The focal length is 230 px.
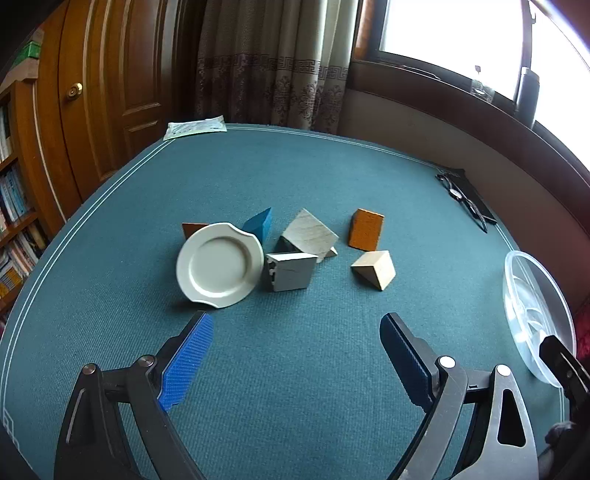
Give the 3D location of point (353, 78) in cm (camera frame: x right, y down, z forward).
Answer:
(18.7, -55.5, 56.5)

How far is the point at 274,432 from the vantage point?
0.107 meters

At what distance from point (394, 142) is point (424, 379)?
702 millimetres

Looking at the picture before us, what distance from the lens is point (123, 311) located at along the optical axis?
145 millimetres

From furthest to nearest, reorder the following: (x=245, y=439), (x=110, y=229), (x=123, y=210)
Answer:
(x=123, y=210) > (x=110, y=229) > (x=245, y=439)

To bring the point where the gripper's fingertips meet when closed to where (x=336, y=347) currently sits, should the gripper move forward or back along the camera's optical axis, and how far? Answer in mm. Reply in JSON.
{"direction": "forward", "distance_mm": 24}

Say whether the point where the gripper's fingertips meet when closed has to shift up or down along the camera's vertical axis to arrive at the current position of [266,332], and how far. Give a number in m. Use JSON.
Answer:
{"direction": "down", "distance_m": 0.025}

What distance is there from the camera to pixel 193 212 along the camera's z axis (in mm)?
239

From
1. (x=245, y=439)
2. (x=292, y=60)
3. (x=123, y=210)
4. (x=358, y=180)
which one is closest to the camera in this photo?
(x=245, y=439)

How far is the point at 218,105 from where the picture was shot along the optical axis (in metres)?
0.709

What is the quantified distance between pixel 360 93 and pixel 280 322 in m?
0.727

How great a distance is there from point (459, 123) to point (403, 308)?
1.870 feet

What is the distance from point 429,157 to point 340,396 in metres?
0.656

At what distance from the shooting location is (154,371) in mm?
61

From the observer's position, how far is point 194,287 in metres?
0.147

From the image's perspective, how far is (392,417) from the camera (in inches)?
4.60

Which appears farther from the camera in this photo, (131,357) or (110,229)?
(110,229)

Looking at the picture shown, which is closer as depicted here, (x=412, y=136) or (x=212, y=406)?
(x=212, y=406)

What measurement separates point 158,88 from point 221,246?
1.012 metres

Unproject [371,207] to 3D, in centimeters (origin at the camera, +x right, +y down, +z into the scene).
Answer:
(10.2, -5.7, 28.8)

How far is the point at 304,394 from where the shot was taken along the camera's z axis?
0.128m

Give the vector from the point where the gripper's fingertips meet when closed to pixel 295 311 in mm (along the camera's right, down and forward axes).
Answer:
(0, 13, 42)

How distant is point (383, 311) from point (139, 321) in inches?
7.99

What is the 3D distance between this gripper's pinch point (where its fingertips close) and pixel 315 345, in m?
0.044

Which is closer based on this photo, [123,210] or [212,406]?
[212,406]

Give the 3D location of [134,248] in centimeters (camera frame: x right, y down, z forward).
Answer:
(-16.6, -0.1, 19.1)

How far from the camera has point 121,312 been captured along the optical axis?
14.3 cm
